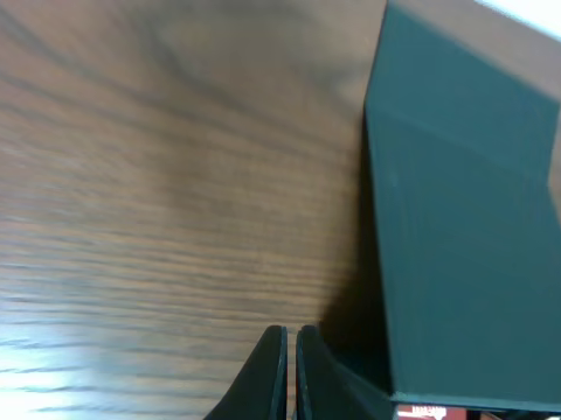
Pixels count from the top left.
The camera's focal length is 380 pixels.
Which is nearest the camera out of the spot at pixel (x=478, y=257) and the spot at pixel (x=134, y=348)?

the spot at pixel (x=134, y=348)

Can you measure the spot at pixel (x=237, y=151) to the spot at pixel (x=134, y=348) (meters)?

about 0.122 m

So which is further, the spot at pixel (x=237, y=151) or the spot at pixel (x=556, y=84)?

the spot at pixel (x=556, y=84)

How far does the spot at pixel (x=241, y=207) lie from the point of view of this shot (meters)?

about 0.224 m

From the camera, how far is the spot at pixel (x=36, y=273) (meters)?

about 0.185 m

